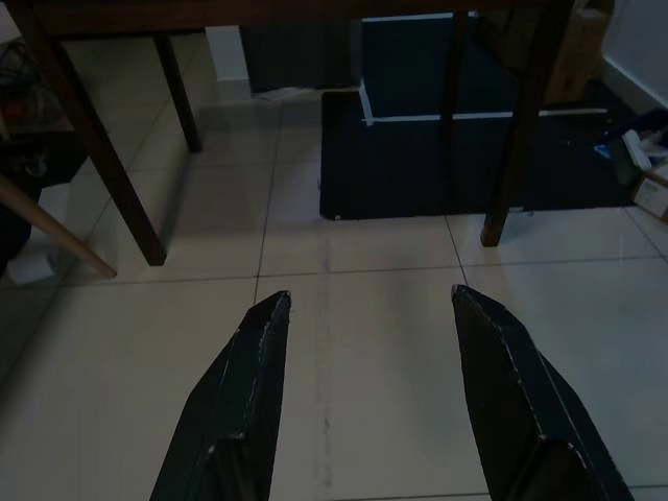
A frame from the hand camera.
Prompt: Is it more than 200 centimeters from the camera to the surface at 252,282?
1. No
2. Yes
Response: 1

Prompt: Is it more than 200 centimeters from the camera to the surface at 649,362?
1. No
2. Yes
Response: 1

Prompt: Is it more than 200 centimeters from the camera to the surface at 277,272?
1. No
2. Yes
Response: 1

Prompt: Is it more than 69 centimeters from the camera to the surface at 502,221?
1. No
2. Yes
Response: 2

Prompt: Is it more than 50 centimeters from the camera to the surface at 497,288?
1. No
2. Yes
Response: 2

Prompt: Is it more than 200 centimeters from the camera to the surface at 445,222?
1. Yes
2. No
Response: 2

